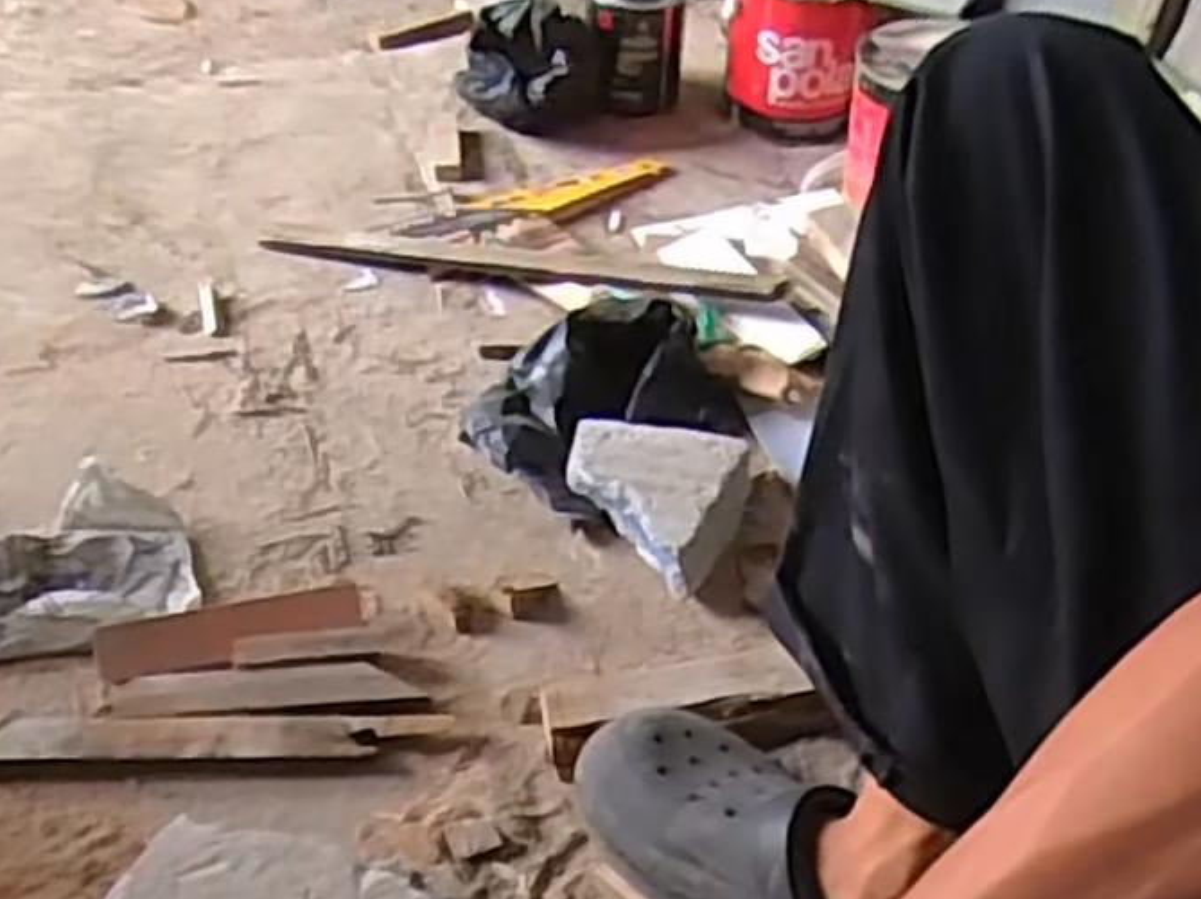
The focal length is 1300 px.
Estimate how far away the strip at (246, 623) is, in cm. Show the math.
Edges: (94, 659), (373, 609)
Actual size ≈ 19.5 cm
Size in the image = √((373 − 94)² + (659 − 609)²) = 283 px
Distance = focal length × actual size / size in the image = 1300 × 19.5 / 283 = 89.6 cm
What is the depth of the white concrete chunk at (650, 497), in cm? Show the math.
Edges: (566, 470), (755, 470)
Actual size ≈ 14.2 cm
Size in the image = 755 − 566 = 189 px
Distance = focal length × actual size / size in the image = 1300 × 14.2 / 189 = 97.7 cm
